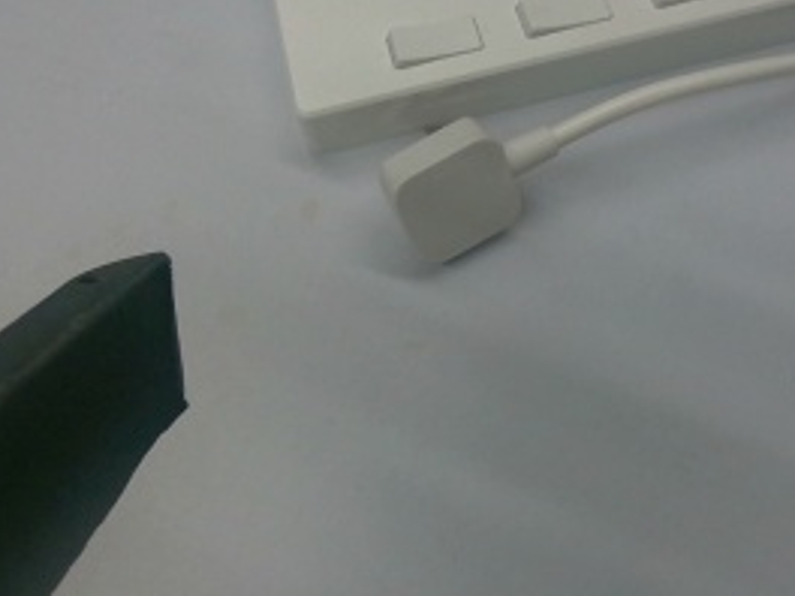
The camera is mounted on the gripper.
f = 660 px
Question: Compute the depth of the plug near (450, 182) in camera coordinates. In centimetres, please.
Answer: 19 centimetres

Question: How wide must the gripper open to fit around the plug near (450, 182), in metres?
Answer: 0.04 metres

